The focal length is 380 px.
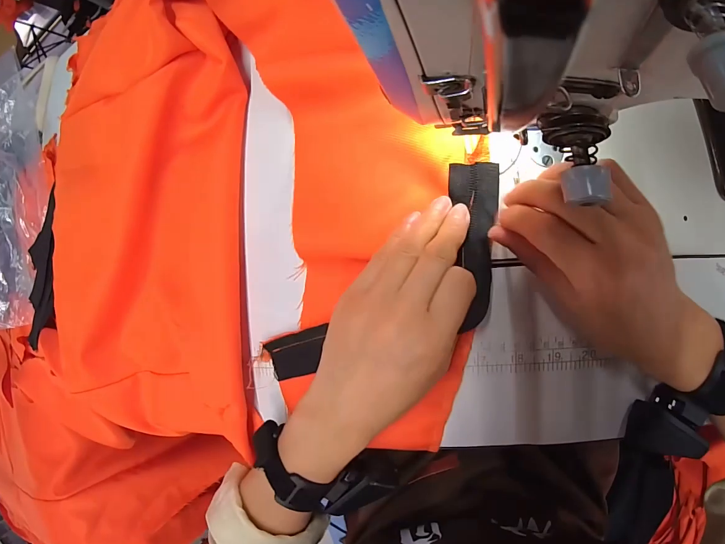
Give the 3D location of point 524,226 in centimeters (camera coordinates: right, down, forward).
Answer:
(8.0, -2.4, 17.7)

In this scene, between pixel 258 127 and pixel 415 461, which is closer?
pixel 258 127

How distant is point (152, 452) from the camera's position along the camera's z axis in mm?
487

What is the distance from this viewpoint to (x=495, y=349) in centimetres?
23.4

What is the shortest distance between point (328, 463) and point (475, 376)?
0.111 m

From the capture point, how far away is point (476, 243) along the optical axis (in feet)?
0.743

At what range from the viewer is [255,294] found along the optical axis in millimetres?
287

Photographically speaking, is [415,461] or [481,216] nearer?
[481,216]

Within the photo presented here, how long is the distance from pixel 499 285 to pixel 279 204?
165 mm

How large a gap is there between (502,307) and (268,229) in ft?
0.576

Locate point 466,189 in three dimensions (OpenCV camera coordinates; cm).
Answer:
(6.5, -5.3, 22.9)

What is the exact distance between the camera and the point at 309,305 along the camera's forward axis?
0.273m

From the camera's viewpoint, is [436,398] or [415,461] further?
[415,461]

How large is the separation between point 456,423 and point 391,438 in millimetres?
47

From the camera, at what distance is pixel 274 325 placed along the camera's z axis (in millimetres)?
281

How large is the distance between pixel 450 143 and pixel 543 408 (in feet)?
0.606

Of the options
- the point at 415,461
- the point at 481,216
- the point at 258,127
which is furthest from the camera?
the point at 415,461

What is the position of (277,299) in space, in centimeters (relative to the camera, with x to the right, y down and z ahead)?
(-6.4, 2.0, 28.1)

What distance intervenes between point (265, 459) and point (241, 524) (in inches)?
2.57

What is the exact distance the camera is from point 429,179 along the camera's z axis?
238 mm

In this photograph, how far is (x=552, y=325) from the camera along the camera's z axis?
0.222m

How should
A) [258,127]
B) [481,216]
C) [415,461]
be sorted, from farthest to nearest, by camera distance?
1. [415,461]
2. [258,127]
3. [481,216]

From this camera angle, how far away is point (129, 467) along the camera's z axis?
0.451 m
